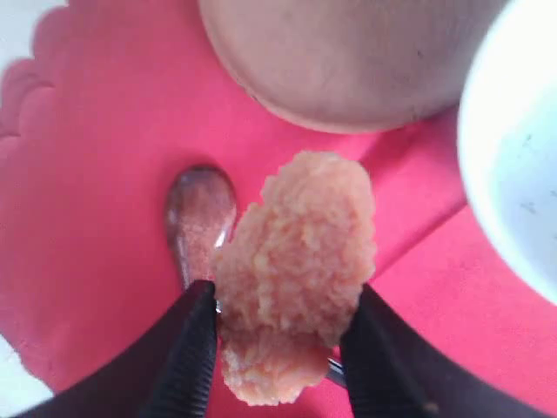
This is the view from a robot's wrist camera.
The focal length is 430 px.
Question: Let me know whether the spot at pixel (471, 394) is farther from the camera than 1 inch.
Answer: Yes.

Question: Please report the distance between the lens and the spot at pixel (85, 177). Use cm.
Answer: 25.2

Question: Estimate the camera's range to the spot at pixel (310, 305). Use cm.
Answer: 10.1

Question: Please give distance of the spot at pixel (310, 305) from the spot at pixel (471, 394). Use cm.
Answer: 4.1

